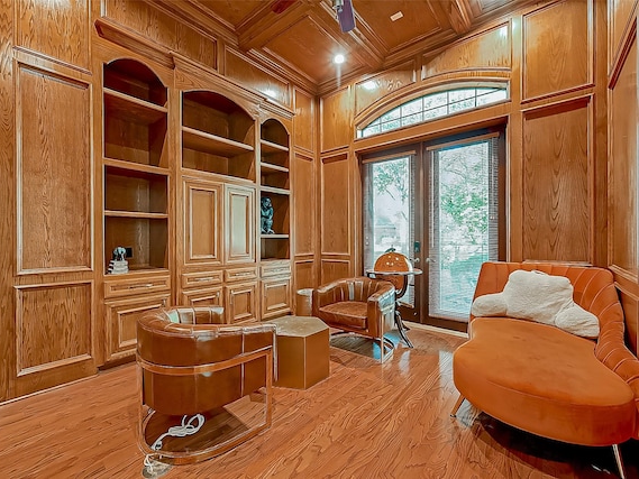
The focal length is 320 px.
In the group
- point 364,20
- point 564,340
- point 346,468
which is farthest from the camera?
point 364,20

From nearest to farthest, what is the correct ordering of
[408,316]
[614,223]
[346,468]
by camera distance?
[346,468] < [614,223] < [408,316]

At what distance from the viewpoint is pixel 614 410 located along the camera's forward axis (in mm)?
1503

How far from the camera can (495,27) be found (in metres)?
3.55

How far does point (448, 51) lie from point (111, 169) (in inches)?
160

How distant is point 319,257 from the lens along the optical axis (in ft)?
17.1

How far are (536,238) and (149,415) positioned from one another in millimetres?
3785

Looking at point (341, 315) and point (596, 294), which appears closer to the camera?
point (596, 294)

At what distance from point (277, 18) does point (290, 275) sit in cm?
322

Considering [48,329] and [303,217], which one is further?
[303,217]

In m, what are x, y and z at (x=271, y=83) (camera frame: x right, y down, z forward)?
(-0.70, -2.23, 4.49)

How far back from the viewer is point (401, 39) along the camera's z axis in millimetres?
4026

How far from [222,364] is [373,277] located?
2.47 m

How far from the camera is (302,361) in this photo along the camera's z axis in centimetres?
254

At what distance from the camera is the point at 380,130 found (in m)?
4.59

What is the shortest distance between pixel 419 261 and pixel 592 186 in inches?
74.2

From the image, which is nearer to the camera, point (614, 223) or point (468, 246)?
point (614, 223)

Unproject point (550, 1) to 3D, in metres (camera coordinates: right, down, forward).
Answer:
(2.30, -2.38, 3.25)

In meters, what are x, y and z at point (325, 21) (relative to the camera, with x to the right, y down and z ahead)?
(0.06, -2.46, 3.57)

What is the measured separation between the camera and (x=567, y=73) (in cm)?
316

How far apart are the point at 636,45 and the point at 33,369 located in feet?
15.7

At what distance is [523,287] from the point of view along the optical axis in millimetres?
2778

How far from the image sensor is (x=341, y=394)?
2.46 metres
